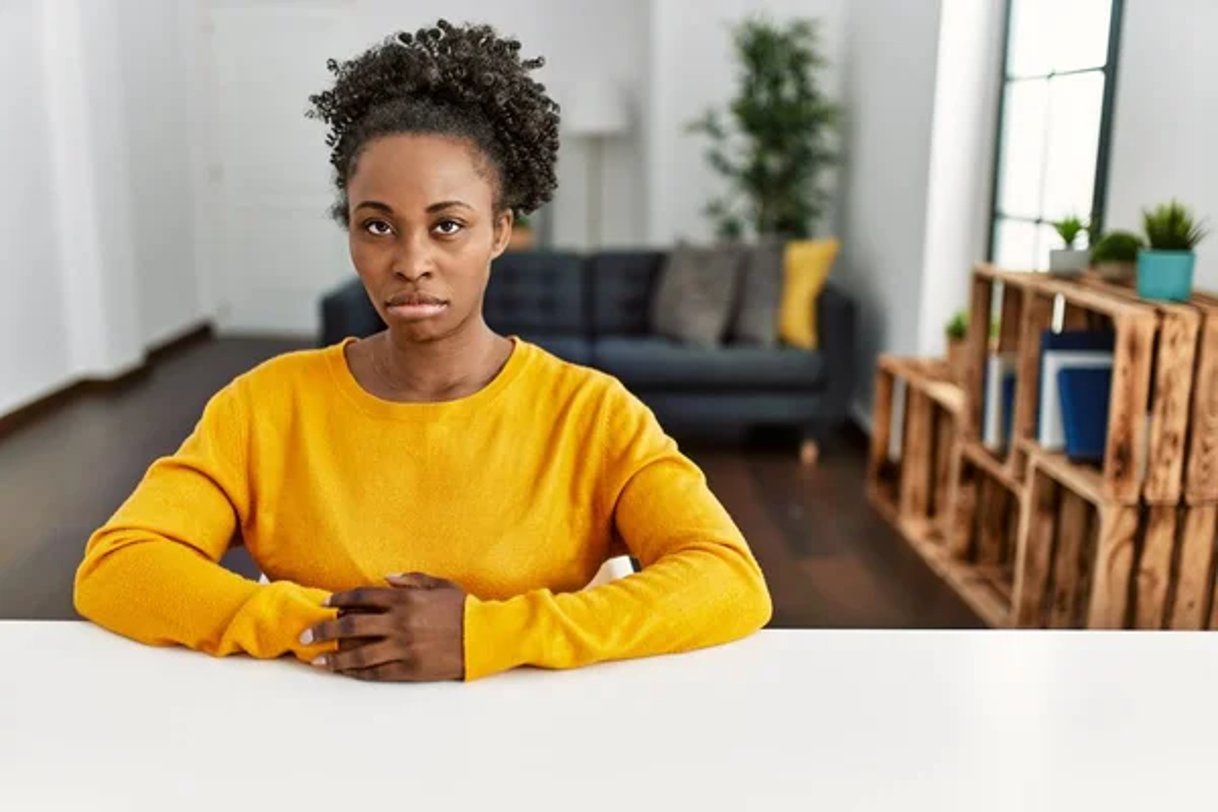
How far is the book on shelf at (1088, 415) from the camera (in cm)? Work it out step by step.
Edge pixels: (1085, 366), (1083, 463)
True size ≈ 21.9 cm
Apparent size = √((1085 - 1083)² + (463 - 366)²) = 97 px
Focal length ≈ 1180 px
Distance = focal length × true size / apparent size = 1180 × 21.9 / 97 = 266.4 cm
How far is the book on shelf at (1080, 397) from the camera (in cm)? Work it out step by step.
Edge pixels: (1082, 330), (1075, 462)
True size ≈ 31.2 cm
Apparent size = √((1082 - 1075)² + (462 - 330)²) = 132 px
Distance = focal length × true size / apparent size = 1180 × 31.2 / 132 = 278.9 cm
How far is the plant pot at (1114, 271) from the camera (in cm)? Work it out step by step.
Edge pixels: (1092, 271), (1135, 271)
True size ≈ 10.1 cm
Apparent size = 1135 - 1092 = 43 px
Distance = focal length × true size / apparent size = 1180 × 10.1 / 43 = 277.2 cm
